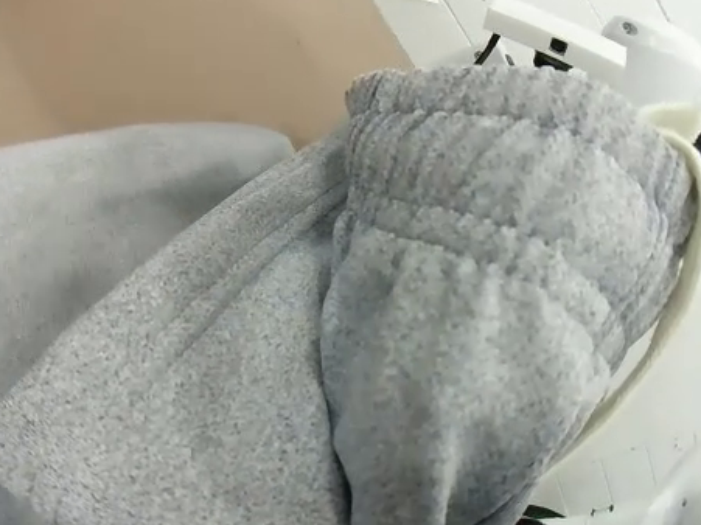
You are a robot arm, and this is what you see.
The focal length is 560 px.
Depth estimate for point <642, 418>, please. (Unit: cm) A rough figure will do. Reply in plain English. From where the picture was taken, point <642, 418> is about 184 cm away.
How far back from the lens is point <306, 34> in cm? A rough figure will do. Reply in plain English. Point <306, 34> appears at a camera distance of 48 cm.
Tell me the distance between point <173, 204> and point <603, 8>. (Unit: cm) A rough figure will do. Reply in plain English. The Euclidean distance from point <173, 204> to point <603, 8> measures 159 cm.
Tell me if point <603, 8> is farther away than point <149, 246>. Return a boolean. True
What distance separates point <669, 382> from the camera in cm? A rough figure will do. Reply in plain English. In camera coordinates, point <669, 382> has a depth of 176 cm.
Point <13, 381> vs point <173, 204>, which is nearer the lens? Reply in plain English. Comparing point <13, 381> and point <173, 204>, the smaller distance from the camera belongs to point <13, 381>.
